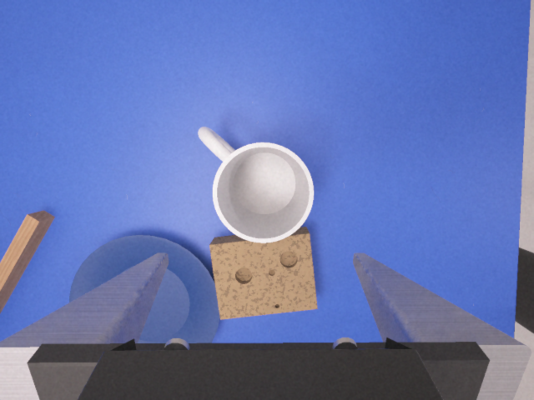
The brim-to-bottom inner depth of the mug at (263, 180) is 0.081 m.
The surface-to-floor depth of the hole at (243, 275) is 0.008 m.
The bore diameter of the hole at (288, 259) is 0.016 m.
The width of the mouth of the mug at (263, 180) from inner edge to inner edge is 0.067 m.
